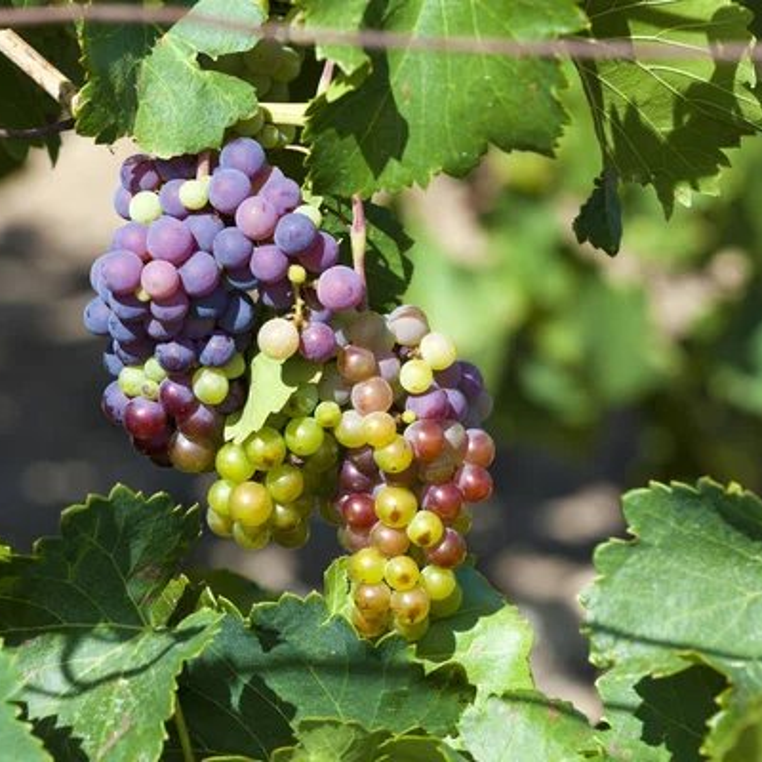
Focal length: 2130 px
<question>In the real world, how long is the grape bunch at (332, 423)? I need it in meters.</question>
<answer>Looks like 0.210 meters.</answer>
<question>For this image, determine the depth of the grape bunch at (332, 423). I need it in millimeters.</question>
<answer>That's 813 millimeters.</answer>
